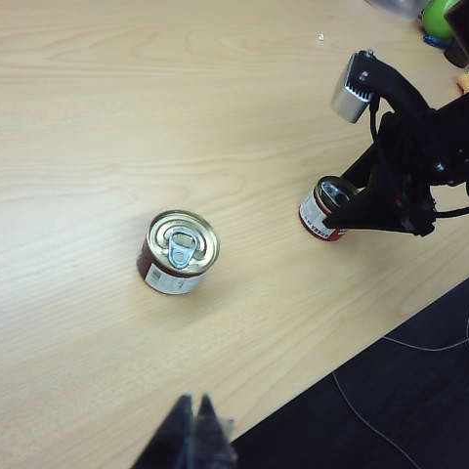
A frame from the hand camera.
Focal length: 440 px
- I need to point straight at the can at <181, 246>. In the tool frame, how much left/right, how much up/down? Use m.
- left by 0.033m; down by 0.080m
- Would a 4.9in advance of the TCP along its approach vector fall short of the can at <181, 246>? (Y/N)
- Y
